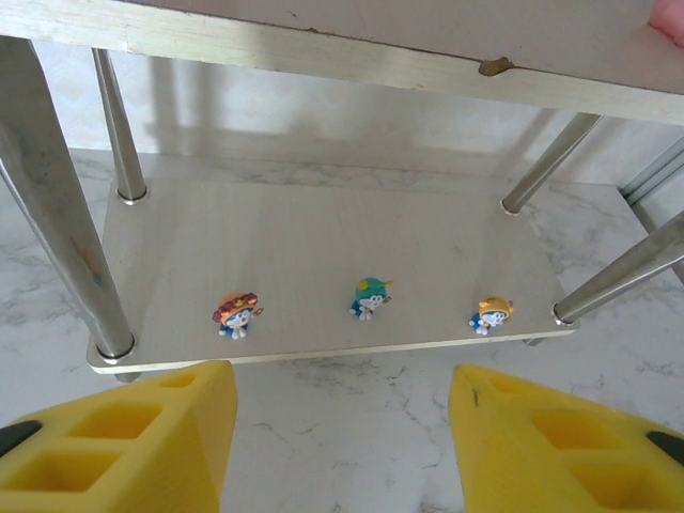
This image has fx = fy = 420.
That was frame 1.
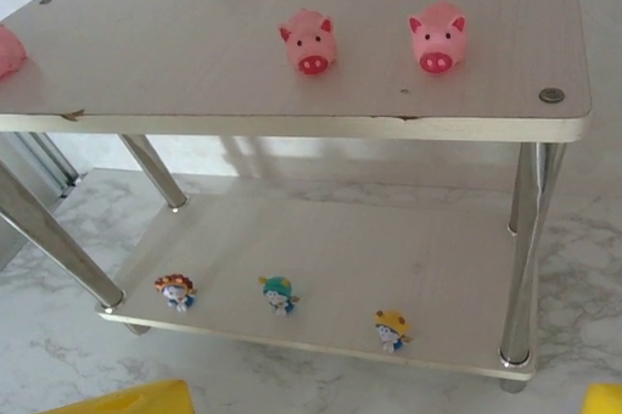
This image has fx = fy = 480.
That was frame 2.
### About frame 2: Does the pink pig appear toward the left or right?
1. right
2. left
2. left

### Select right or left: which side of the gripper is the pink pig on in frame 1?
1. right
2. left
1. right

